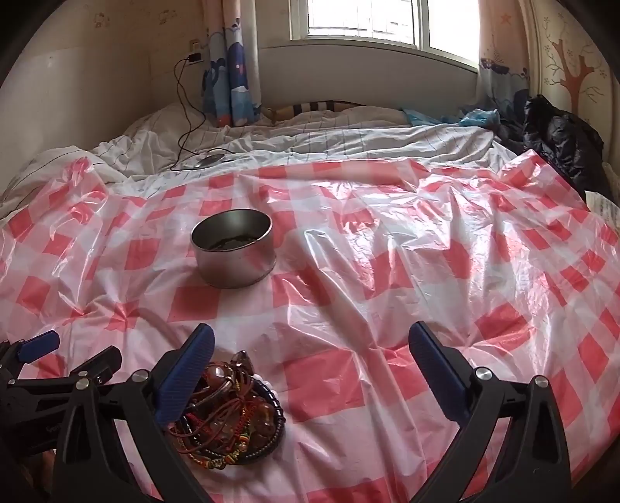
How far away does the tin sit from the point where this was shot? Answer in centimetres. No need to be exact. Say it as you would aloud. If something is missing from the image, reply 'null'.
Twenty-three centimetres.
How far does the camera sit from the spot at pixel (227, 394)? Answer in centimetres. No need to be exact. Say it as you would aloud.
Fourteen centimetres.
